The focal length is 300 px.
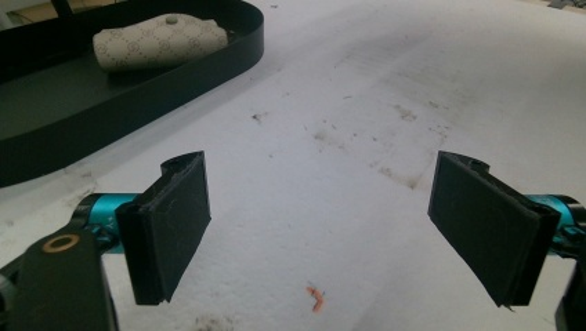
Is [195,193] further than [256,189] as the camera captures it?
No

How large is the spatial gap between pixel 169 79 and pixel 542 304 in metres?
0.250

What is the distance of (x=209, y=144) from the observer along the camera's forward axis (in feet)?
0.674

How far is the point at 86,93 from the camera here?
0.797 ft

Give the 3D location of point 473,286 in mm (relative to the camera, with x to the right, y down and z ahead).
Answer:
(85, 57, 140)

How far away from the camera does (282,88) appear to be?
26.1 centimetres

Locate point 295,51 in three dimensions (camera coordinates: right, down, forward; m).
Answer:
(0.002, -0.120, 0.316)

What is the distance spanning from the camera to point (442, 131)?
0.224 metres

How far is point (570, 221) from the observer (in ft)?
0.238

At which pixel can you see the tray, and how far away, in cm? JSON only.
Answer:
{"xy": [140, 97], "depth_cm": 20.3}

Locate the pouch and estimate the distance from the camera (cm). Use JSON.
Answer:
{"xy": [162, 42], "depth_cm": 25.3}

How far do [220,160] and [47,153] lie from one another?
0.325ft

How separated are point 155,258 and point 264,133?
15.4cm

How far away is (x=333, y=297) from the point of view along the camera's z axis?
134 millimetres

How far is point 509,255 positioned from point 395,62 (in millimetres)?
272

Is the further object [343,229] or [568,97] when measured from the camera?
[568,97]

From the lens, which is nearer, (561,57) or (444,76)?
(444,76)

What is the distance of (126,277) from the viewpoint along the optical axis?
0.410 ft

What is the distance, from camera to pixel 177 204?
0.081 metres
